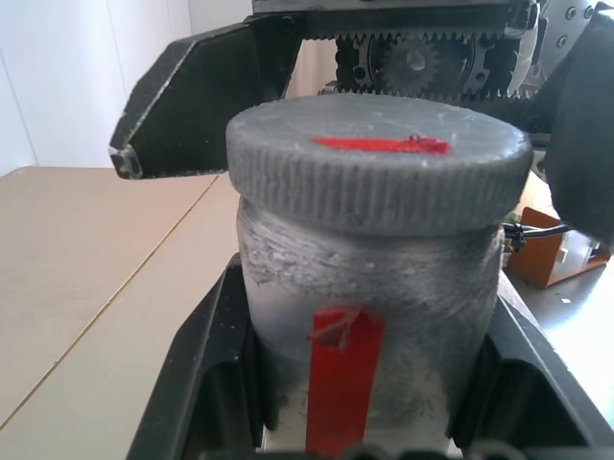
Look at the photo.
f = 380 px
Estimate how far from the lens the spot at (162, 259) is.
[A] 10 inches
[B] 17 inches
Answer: B
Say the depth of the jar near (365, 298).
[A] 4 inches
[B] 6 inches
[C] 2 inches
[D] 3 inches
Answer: C
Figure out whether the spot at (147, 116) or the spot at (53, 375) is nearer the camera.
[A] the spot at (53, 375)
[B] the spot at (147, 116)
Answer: B
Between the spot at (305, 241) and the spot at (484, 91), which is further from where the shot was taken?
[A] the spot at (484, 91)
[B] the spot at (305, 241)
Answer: A
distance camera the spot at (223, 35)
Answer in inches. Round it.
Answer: 3 inches.
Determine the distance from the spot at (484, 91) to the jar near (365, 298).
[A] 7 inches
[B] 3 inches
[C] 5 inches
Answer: B
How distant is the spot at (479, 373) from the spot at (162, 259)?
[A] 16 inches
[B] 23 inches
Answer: A
